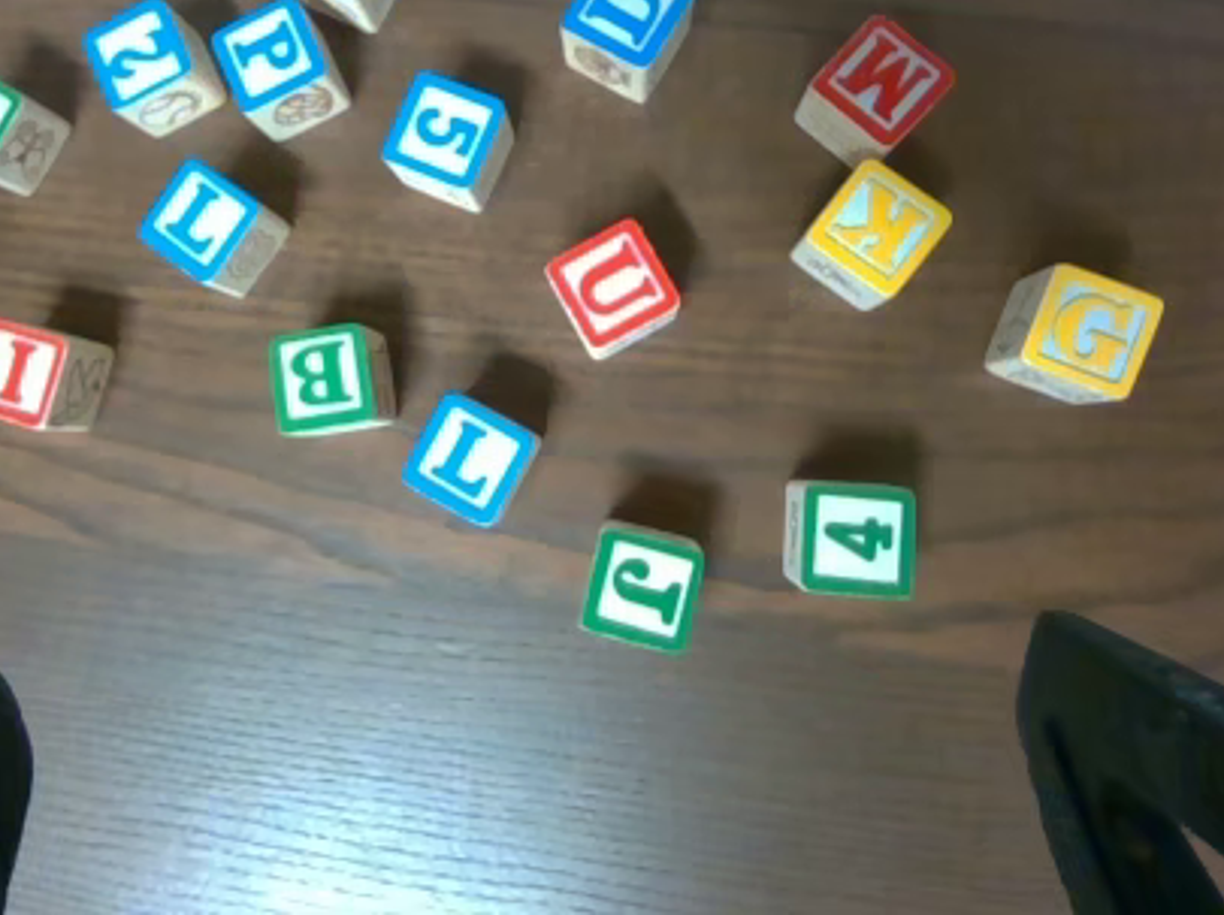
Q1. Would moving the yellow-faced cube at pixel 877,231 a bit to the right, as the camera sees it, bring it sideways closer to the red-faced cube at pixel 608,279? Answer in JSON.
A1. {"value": "no"}

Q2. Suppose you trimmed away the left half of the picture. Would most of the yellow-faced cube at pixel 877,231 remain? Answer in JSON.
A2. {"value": "yes"}

